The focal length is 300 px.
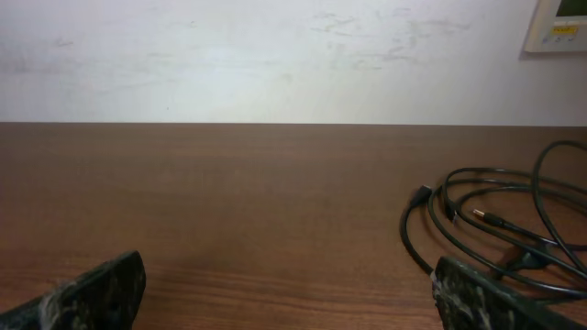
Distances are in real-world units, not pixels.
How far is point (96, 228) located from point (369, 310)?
33.1 centimetres

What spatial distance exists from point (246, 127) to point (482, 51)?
464 millimetres

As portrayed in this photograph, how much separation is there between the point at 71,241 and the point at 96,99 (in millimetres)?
418

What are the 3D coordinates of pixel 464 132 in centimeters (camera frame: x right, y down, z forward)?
(33.2, -6.0, 56.6)

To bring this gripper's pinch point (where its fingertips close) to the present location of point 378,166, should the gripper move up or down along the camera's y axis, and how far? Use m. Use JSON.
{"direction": "up", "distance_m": 0.031}

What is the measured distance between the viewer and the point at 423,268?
0.295 m

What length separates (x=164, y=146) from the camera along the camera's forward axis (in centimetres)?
56.3

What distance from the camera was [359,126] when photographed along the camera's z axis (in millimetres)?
606

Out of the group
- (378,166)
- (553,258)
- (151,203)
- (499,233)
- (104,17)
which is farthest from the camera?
(104,17)

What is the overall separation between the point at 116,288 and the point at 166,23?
0.595m

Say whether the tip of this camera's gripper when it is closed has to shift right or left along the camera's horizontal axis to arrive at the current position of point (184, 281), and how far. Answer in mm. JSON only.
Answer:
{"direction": "left", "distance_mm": 105}

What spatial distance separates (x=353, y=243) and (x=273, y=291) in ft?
0.341

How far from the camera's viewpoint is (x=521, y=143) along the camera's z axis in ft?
1.708

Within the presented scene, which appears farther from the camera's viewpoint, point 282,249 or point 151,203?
point 151,203

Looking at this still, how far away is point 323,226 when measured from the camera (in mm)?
355

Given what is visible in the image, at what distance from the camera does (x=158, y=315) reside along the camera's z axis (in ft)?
0.862

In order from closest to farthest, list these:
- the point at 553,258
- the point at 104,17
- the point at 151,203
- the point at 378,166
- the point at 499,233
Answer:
the point at 553,258, the point at 499,233, the point at 151,203, the point at 378,166, the point at 104,17

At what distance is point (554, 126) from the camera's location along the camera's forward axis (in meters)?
0.571

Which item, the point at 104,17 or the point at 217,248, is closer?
the point at 217,248

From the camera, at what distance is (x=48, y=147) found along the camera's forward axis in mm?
579

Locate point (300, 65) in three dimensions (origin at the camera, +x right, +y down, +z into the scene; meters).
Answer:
(0.018, -0.189, 0.571)

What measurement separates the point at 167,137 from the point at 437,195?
0.497 m

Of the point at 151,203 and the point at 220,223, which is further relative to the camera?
the point at 151,203

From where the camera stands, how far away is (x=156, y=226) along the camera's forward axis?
1.202ft

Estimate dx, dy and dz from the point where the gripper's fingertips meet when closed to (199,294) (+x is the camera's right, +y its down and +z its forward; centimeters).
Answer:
(-8.7, 8.9, 18.6)

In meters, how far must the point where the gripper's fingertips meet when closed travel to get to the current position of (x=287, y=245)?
0.243

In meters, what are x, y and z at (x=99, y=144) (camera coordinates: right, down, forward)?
(-0.378, -0.038, 0.583)
